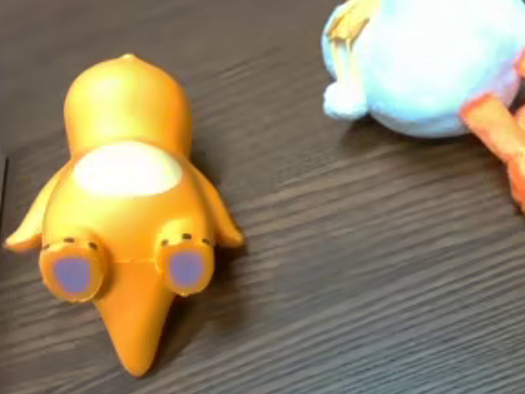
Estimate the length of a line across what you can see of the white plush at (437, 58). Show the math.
True size ≈ 7.2 cm
Edges: (368, 23), (513, 97)
Size in the image = √((513 − 368)² + (97 − 23)²) = 163 px
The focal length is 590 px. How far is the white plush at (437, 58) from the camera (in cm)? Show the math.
Distance = focal length × true size ÷ size in the image = 590 × 7.2 ÷ 163 = 26.1 cm
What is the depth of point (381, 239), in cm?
27.0
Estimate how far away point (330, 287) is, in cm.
26.0
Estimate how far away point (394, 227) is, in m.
0.273
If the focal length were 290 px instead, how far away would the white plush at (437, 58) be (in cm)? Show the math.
Distance = focal length × true size ÷ size in the image = 290 × 7.2 ÷ 163 = 12.8 cm
